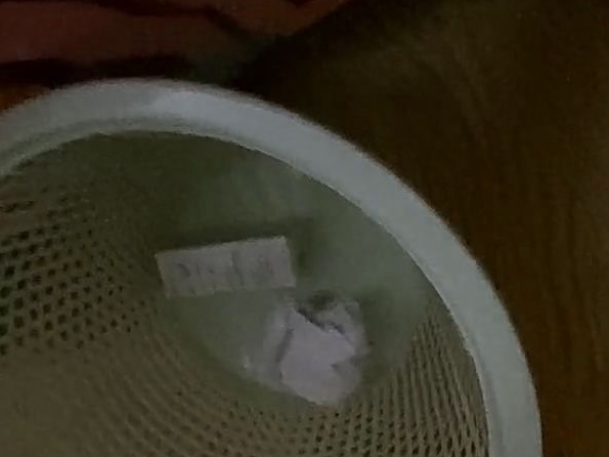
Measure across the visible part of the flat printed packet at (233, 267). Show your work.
True span ≈ 8.3 cm
Edges: (160, 275), (296, 261)
Apparent span = √((296 - 160)² + (275 - 261)²) = 137 px
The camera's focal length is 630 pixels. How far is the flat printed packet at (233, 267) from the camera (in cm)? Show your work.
Distance = focal length · true span / apparent span = 630 · 8.3 / 137 = 38.2 cm
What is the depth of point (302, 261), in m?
0.365
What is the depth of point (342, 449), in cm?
34.0
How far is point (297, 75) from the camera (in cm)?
35.7
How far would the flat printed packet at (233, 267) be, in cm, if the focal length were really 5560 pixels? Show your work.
Distance = focal length · true span / apparent span = 5560 · 8.3 / 137 = 336.8 cm
